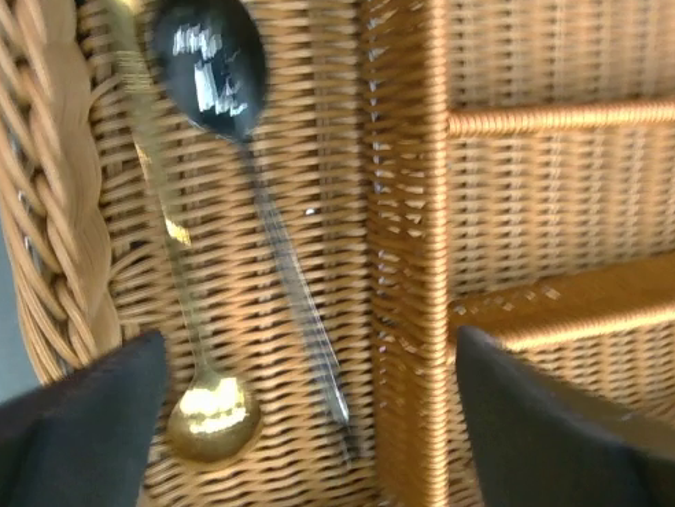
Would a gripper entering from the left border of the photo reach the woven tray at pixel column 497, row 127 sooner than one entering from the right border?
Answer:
No
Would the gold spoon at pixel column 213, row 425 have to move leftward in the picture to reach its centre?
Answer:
No
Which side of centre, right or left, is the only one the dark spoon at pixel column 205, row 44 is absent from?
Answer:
Right
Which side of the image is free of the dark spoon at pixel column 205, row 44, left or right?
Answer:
Right
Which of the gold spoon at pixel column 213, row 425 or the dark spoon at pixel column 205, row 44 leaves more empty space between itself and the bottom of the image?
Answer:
The dark spoon
